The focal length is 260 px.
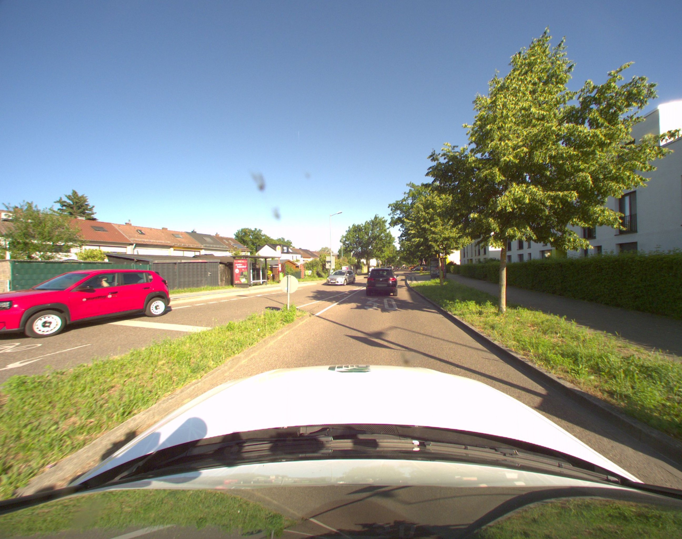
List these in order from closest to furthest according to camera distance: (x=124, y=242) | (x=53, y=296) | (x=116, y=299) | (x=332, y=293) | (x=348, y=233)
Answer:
1. (x=53, y=296)
2. (x=116, y=299)
3. (x=332, y=293)
4. (x=124, y=242)
5. (x=348, y=233)

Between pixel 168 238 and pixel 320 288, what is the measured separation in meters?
31.2

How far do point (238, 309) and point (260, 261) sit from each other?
15.6 m

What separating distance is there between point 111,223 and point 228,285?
28939mm

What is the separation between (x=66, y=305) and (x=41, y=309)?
537 millimetres

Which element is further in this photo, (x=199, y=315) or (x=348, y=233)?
(x=348, y=233)

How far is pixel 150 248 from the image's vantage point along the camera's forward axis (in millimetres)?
35081

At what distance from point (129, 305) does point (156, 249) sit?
114 ft

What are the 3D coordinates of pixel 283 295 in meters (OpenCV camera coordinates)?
(-3.54, 1.56, 14.47)

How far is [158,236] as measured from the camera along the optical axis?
37.4 meters

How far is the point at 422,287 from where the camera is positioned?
56.5 ft

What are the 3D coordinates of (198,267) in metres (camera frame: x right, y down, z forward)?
(-9.88, -0.04, 17.08)

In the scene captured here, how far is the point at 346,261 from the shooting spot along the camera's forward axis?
48.0m

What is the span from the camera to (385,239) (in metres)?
57.0

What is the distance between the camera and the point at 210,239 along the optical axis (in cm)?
4557

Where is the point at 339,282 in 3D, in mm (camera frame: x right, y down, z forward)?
(-628, 1357, 23601)

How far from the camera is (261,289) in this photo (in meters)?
17.4

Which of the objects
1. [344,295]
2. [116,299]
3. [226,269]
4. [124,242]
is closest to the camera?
[116,299]

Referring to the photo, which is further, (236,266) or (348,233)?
(348,233)

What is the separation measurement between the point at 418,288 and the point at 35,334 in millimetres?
17421

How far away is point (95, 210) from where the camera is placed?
46.7 meters

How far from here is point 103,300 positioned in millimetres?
6882

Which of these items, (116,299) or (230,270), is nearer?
(116,299)
